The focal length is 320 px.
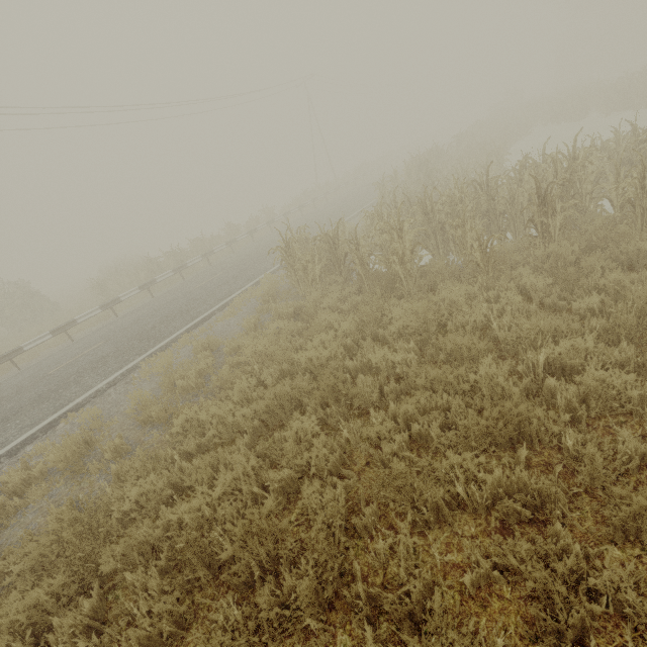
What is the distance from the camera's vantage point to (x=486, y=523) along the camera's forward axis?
285 cm

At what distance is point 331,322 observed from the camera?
648cm

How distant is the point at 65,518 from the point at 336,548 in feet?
11.1

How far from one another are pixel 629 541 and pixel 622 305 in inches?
114

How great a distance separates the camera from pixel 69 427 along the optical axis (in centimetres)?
693

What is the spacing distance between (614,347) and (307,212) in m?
25.7

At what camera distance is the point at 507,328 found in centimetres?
472

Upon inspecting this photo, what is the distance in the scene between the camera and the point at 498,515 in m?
2.87

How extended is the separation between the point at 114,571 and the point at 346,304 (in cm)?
567

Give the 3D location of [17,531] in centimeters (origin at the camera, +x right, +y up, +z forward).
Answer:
(-433, -294, 458)

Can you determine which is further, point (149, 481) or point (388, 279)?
point (388, 279)

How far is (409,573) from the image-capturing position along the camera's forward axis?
8.91 feet

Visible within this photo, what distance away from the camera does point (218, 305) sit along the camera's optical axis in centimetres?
1076

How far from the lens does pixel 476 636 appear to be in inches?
89.0

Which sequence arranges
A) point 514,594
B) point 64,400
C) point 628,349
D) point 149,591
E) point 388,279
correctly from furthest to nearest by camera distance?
point 64,400 → point 388,279 → point 628,349 → point 149,591 → point 514,594

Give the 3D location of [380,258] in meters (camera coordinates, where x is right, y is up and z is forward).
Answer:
(1.23, 1.41, 6.98)

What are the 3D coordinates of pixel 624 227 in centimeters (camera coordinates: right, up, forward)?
(486, 154, 523)

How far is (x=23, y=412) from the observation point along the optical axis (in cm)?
793

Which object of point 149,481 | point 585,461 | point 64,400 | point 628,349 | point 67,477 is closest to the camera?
point 585,461

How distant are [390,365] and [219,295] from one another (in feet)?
27.8

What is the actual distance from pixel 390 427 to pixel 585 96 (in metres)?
30.8

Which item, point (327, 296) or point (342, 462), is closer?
point (342, 462)

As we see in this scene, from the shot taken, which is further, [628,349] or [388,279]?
[388,279]
